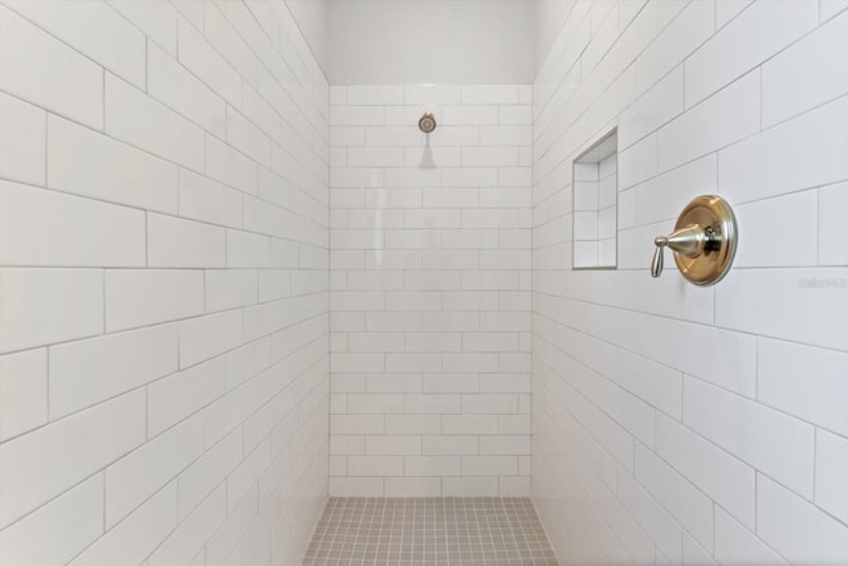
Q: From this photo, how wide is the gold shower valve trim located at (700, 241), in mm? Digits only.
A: 161
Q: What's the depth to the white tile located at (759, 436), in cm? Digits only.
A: 97.0
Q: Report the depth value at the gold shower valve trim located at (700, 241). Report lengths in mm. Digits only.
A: 1096
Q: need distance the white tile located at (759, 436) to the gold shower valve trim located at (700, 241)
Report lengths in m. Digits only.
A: 0.363
